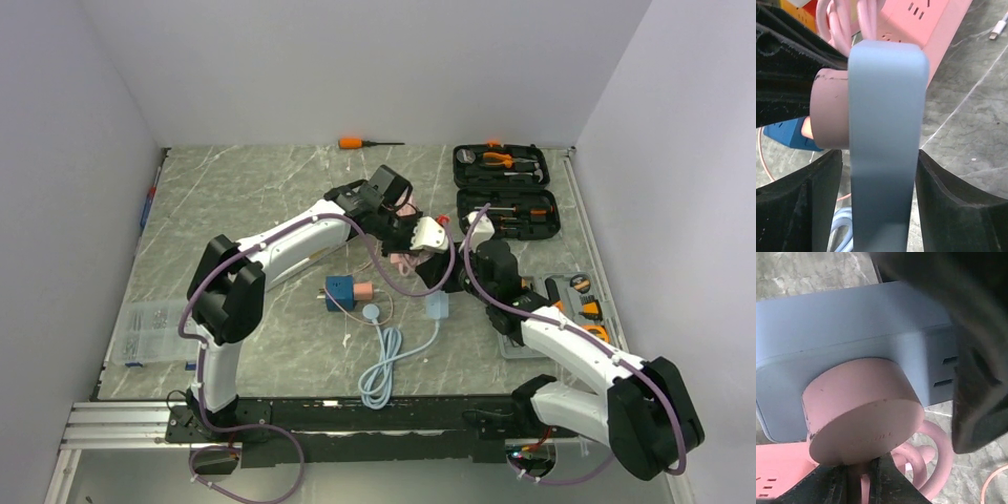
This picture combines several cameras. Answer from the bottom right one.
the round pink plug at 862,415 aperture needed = 32 mm
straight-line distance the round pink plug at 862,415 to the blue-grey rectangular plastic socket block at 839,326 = 26 mm
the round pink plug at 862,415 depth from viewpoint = 84 mm
